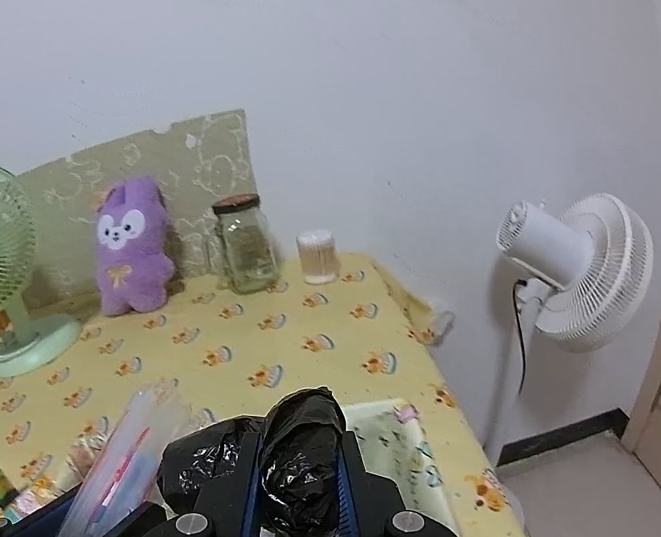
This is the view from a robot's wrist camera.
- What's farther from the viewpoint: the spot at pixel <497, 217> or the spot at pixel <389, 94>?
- The spot at pixel <497, 217>.
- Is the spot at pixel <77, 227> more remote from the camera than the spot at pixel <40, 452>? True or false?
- true
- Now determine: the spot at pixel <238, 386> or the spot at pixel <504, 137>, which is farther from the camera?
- The spot at pixel <504, 137> is the more distant one.
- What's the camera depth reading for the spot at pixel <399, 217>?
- Somewhere near 28.7in.
